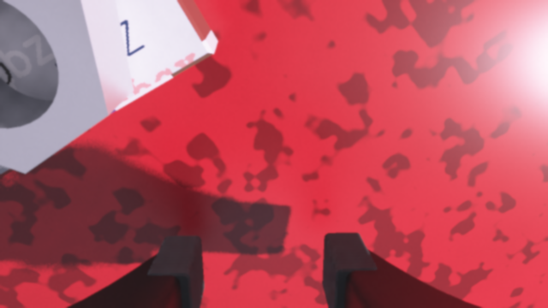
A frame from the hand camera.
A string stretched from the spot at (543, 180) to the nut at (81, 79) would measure 138 mm.
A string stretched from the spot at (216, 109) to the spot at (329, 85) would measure 32 mm.
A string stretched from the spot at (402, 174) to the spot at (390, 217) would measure 16 mm.
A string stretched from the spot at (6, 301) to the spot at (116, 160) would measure 66 mm.
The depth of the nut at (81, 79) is 58 mm.
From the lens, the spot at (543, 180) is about 123 mm away.
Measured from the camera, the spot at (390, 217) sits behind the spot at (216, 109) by 21 mm.
